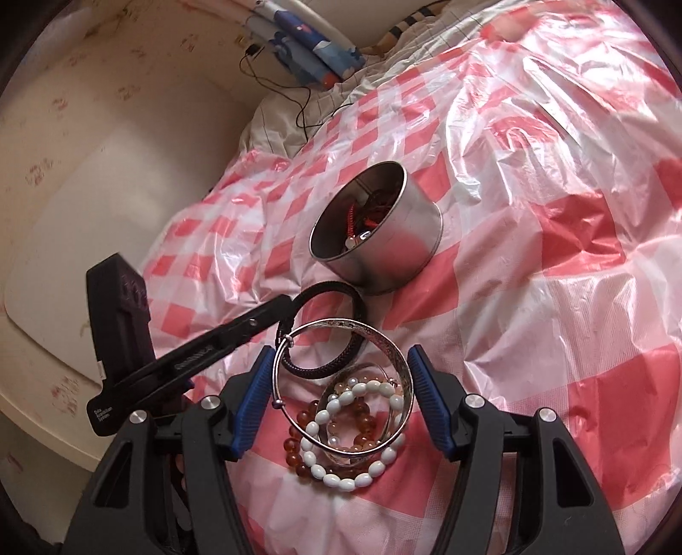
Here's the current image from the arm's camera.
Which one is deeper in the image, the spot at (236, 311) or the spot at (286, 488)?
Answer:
the spot at (236, 311)
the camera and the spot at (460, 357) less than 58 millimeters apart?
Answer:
no
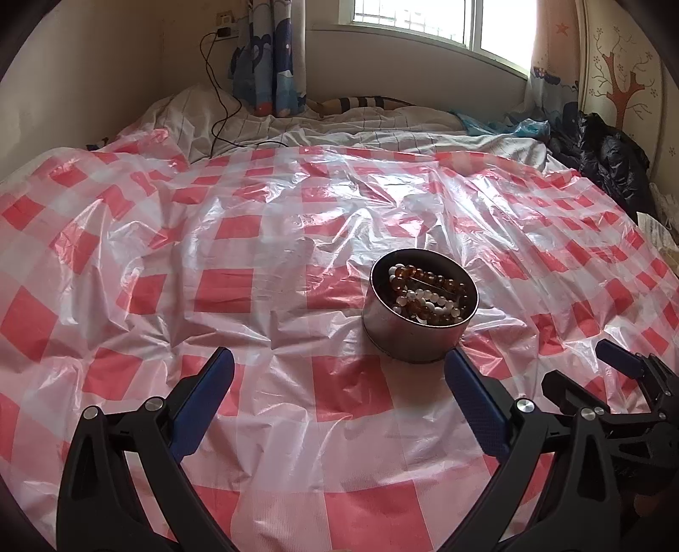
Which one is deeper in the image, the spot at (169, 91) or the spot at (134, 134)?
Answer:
the spot at (169, 91)
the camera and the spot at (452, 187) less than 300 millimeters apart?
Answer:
no
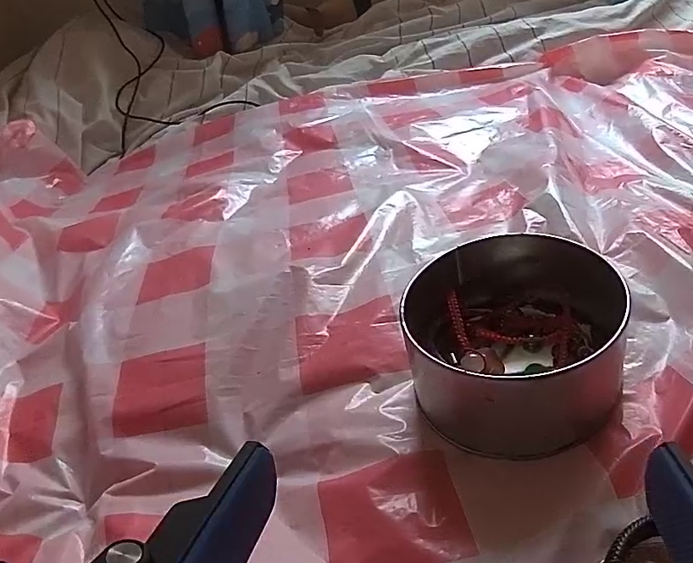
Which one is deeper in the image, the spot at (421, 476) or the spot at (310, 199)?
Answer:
the spot at (310, 199)
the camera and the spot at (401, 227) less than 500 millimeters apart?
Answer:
yes
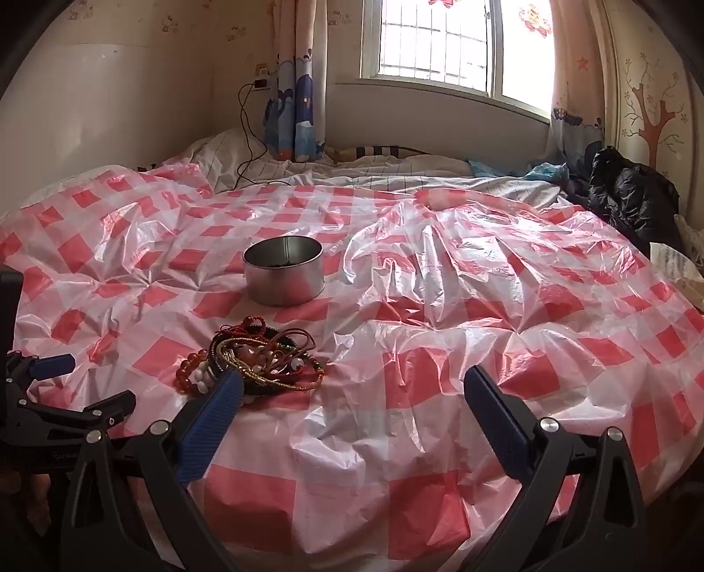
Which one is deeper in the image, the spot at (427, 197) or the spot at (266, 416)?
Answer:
the spot at (427, 197)
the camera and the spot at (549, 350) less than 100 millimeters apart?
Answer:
no
